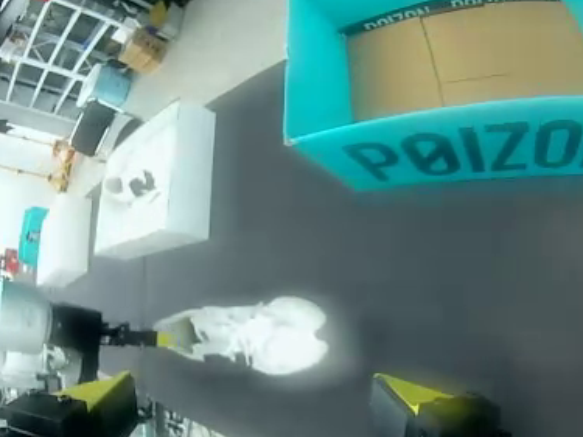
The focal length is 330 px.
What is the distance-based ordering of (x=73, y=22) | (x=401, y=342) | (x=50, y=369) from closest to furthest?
(x=401, y=342)
(x=73, y=22)
(x=50, y=369)

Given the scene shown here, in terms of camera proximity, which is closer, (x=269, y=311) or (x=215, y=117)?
(x=269, y=311)

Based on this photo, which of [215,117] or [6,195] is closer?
[215,117]

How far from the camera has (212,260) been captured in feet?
1.97

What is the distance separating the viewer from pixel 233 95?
2.205 feet

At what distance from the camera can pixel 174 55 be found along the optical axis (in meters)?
2.75

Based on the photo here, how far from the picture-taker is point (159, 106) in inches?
104.16

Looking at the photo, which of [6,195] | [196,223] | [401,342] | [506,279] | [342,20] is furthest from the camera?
[6,195]

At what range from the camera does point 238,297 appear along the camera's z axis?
1.768 feet

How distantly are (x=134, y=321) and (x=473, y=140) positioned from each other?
0.82 meters

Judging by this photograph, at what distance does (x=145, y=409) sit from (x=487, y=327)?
2.12 meters

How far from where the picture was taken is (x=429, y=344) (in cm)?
34.1

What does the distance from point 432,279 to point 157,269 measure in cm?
59.9

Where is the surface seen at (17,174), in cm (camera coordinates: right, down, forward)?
(-372.3, -74.7, 336.0)

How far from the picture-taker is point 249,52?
78.42 inches

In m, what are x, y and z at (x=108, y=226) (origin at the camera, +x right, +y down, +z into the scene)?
(-0.484, 0.011, 0.776)

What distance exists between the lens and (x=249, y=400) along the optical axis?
47.7 centimetres

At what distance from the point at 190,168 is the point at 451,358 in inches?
21.41

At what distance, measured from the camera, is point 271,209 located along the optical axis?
1.763ft

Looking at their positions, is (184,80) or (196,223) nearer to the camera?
(196,223)

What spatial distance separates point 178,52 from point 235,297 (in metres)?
2.94

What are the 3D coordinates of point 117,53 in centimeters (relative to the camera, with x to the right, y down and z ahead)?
(-215.2, -221.8, 343.9)

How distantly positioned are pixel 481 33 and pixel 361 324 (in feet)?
1.46
